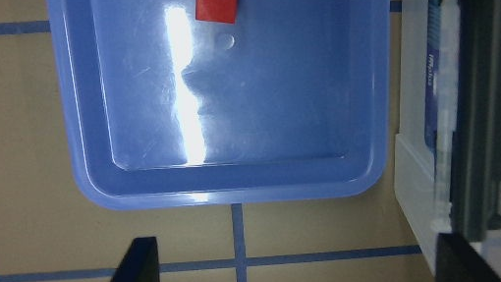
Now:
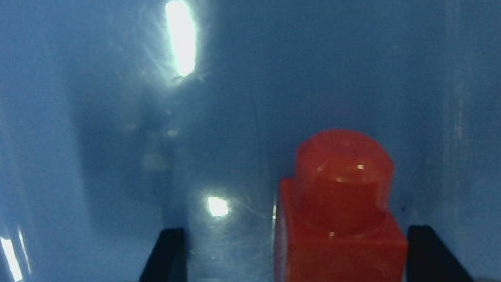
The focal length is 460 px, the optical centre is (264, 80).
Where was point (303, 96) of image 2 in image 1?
out of view
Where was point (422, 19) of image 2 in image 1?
out of view
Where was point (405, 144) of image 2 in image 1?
out of view
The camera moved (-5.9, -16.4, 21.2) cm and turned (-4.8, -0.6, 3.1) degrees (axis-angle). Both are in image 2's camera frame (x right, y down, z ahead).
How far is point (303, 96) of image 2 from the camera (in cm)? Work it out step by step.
Same point in image 1: out of view, so can't triangulate
Estimated depth: about 15.7 cm
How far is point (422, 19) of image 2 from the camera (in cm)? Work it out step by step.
Same point in image 1: out of view, so can't triangulate
Estimated depth: about 14.8 cm
